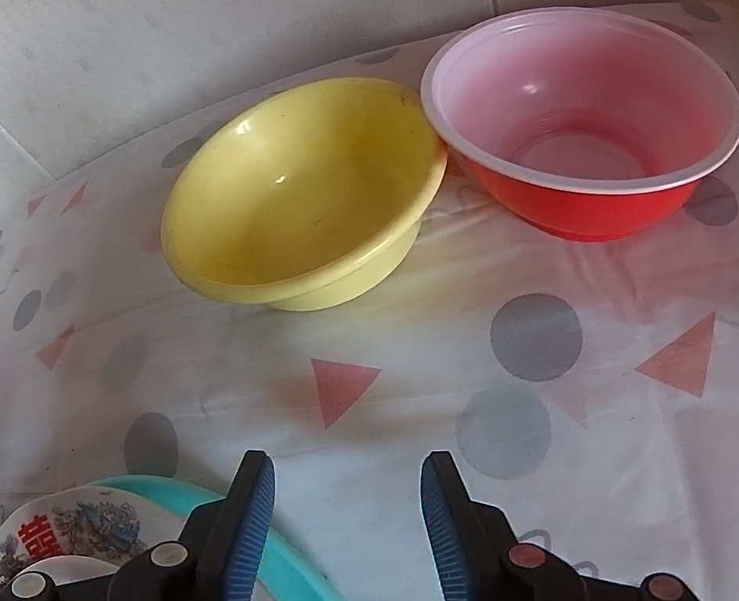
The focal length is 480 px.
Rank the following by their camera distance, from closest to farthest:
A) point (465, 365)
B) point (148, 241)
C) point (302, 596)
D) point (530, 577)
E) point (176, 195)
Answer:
point (530, 577), point (302, 596), point (465, 365), point (176, 195), point (148, 241)

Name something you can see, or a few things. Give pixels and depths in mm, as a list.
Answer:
- patterned plastic cloth [631,416]: 132 mm
- yellow bowl [299,193]: 219 mm
- teal plate [311,588]: 121 mm
- larger patterned plate [69,529]: 131 mm

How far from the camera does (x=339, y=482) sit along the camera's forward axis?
0.489ft

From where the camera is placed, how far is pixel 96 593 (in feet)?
0.21

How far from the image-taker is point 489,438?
14.3 cm

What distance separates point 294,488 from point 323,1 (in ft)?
0.99

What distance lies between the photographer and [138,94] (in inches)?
12.35

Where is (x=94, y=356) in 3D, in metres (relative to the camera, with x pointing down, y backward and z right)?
(0.027, -0.215, -0.140)

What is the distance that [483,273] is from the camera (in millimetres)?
175

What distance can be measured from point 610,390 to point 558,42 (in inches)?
5.69

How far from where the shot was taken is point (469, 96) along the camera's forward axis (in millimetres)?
174

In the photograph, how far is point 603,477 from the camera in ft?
0.41

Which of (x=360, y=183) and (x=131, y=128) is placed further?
(x=131, y=128)

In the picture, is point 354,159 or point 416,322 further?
point 354,159

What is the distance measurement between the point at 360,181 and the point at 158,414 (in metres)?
0.14

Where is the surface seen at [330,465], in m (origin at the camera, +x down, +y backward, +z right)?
(0.055, -0.153, -0.013)

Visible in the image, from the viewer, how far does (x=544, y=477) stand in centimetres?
13.1

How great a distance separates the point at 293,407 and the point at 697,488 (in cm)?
14.1
